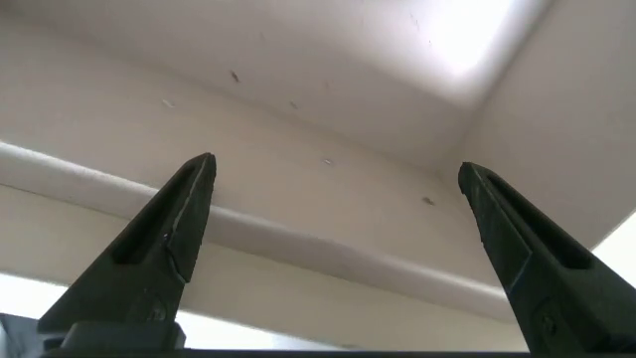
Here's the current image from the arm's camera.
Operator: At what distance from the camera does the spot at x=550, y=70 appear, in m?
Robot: 0.191 metres
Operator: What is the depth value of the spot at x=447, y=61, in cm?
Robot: 22.3 centimetres
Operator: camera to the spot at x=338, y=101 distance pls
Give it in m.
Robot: 0.233 metres
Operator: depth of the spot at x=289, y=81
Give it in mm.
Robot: 224 millimetres
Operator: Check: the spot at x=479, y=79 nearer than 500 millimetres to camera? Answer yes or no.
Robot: yes
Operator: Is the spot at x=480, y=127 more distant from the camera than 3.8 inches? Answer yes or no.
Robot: yes
